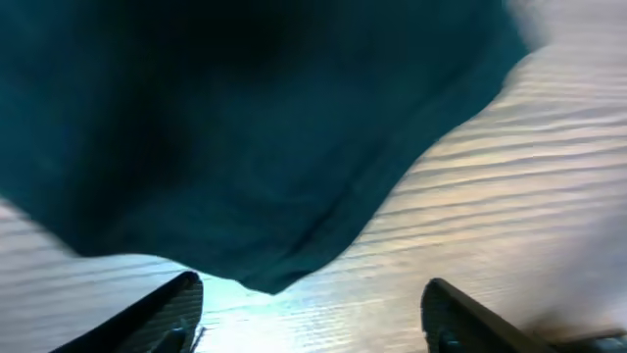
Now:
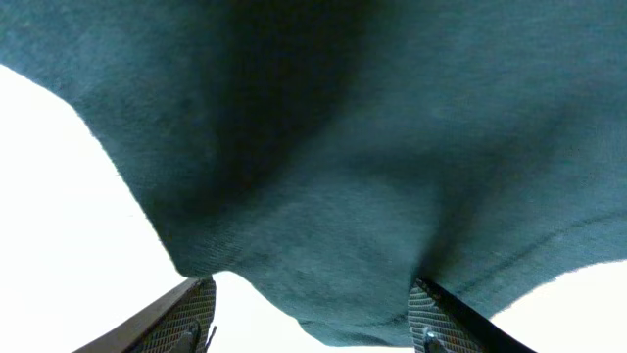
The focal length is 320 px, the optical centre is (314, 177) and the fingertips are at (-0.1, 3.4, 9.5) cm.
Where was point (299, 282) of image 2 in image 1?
[213, 247]
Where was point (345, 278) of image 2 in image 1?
[242, 231]
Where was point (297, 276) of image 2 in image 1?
[208, 242]
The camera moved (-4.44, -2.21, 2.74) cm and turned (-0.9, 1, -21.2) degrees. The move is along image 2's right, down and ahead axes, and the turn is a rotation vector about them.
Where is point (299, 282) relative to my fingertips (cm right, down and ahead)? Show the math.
In image 1: (213, 247)
Lens distortion: small
Corrected for the turn = (213, 247) rotated by (0.9, -1, 21.2) degrees = (190, 200)
Shift in x = 190 - 299 = -109 px
Pixels from centre = 190 - 314 = -124 px
Depth = (focal length * move right - pixels from centre * move ahead) / shift = (320 * (-4.44) - (-124) * 2.74) / (-109) = (-1420.8 - (-339.76)) / (-109) = -1081.04 / (-109) = 9.9 cm
Right of the camera = (x - centre x) * depth / focal length = (299 - 314) * 9.9 / 320 = -0.5 cm
Down from the camera = (y - centre y) * depth / focal length = (282 - 177) * 9.9 / 320 = 3.2 cm
Offset = (right, down, depth) - fingertips = (-0.5, 3.2, 9.9) - (-0.1, 3.4, 9.5) = (-0.4, -0.2, 0.4) cm
Between the fingers? yes
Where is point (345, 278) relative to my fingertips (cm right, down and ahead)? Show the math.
In image 1: (242, 231)
Lens distortion: small
Corrected for the turn = (242, 231) rotated by (0.9, -1, 21.2) degrees = (223, 195)
Shift in x = 223 - 345 = -122 px
Pixels from centre = 223 - 314 = -91 px
Depth = (focal length * move right - pixels from centre * move ahead) / shift = (320 * (-4.44) - (-91) * 2.74) / (-122) = (-1420.8 - (-249.34)) / (-122) = -1171.46 / (-122) = 9.6 cm
Right of the camera = (x - centre x) * depth / focal length = (345 - 314) * 9.6 / 320 = 0.9 cm
Down from the camera = (y - centre y) * depth / focal length = (278 - 177) * 9.6 / 320 = 3.0 cm
Offset = (right, down, depth) - fingertips = (0.9, 3.0, 9.6) - (-0.1, 3.4, 9.5) = (1.0, -0.4, 0.1) cm
Between the fingers? yes
